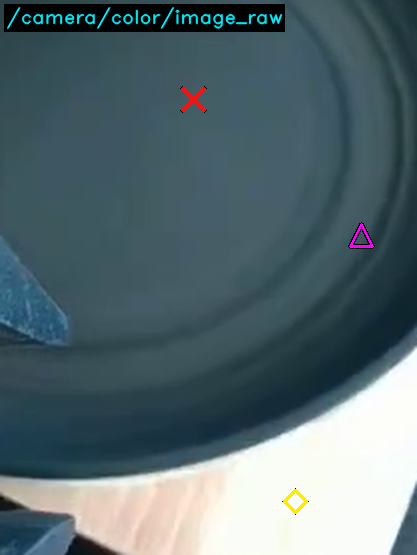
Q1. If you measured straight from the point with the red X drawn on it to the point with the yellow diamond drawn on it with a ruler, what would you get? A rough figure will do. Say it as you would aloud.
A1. One hundred seventeen millimetres.

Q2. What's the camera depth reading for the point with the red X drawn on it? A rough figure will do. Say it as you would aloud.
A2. One hundred ninety-four millimetres.

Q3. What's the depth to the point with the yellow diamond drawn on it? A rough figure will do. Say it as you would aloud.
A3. One hundred seventy-six millimetres.

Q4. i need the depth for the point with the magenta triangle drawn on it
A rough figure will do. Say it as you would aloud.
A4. One hundred seventy-nine millimetres.

